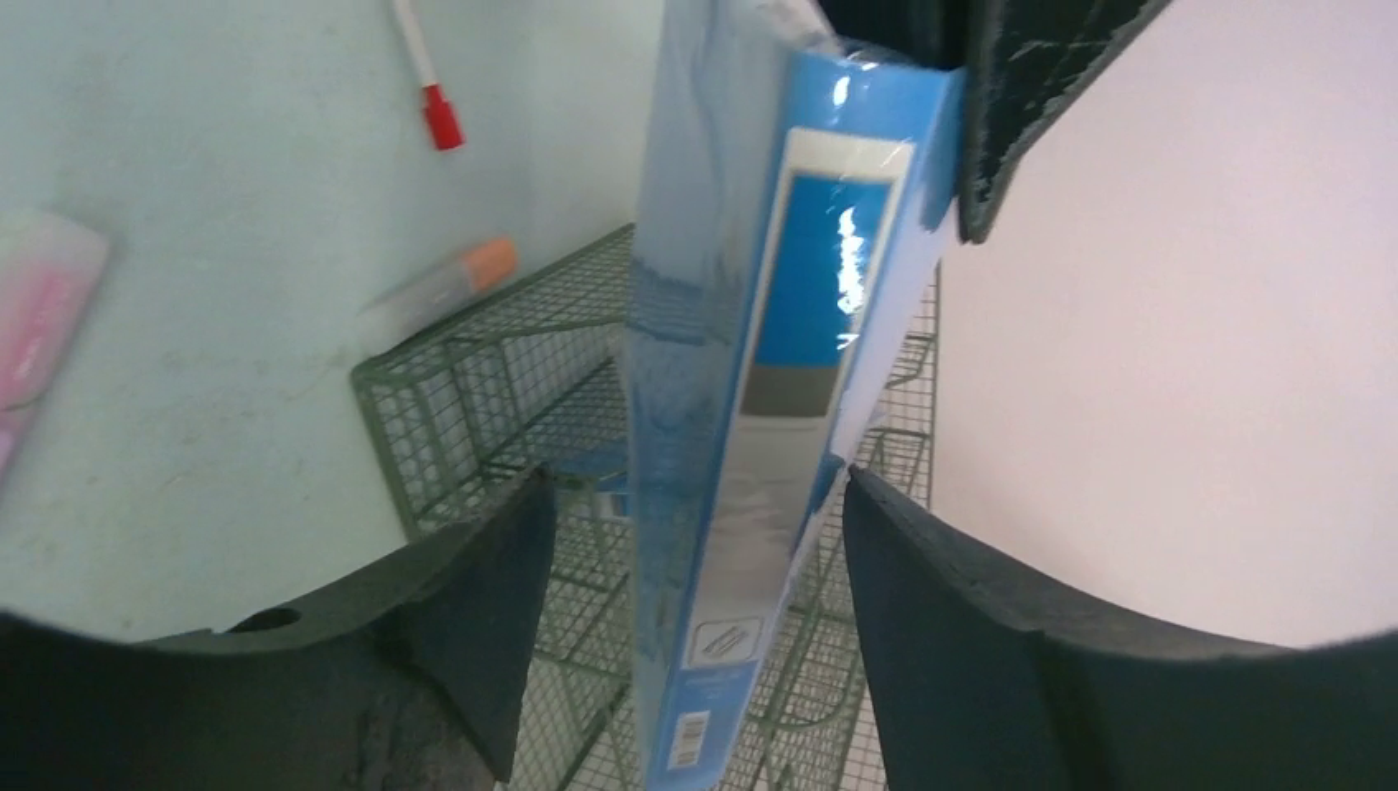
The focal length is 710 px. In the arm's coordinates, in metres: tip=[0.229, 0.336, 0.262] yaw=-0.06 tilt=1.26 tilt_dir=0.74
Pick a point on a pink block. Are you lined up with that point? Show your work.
Pink block: at (42, 305)
Where the gripper would land if lowered straight down: (60, 400)
Error right in the image ≈ -0.007 m
Error up in the image ≈ 0.035 m
Image right, in the arm's axes = (cos(yaw), sin(yaw)) = (cos(-0.06), sin(-0.06)) = (0.998, -0.060)
Image up, in the arm's axes = (-sin(yaw), cos(yaw)) = (0.060, 0.998)
Move = error right × image right + error up × image up = -0.007 × (0.998, -0.060) + 0.035 × (0.060, 0.998) = (-0.005, 0.035) m
Target = tip + move = (0.229, 0.336) + (-0.005, 0.035) = (0.224, 0.371) m
Length of the move = √((-0.005)² + 0.035²) = 0.035 m
Lined up (within 0.02 m)? 0.035 ≥ 0.02, so no
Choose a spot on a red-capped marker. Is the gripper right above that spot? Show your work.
Red-capped marker: at (432, 99)
Where the gripper would land if lowered straight down: (60, 400)
Error right in the image ≈ 0.174 m
Error up in the image ≈ 0.145 m
Image right, in the arm's axes = (cos(yaw), sin(yaw)) = (cos(-0.06), sin(-0.06)) = (0.998, -0.060)
Image up, in the arm's axes = (-sin(yaw), cos(yaw)) = (0.060, 0.998)
Move = error right × image right + error up × image up = 0.174 × (0.998, -0.060) + 0.145 × (0.060, 0.998) = (0.182, 0.134) m
Target = tip + move = (0.229, 0.336) + (0.182, 0.134) = (0.411, 0.470) m
Length of the move = √(0.182² + 0.134²) = 0.226 m
Lined up (within 0.02 m)? 0.226 ≥ 0.02, so no
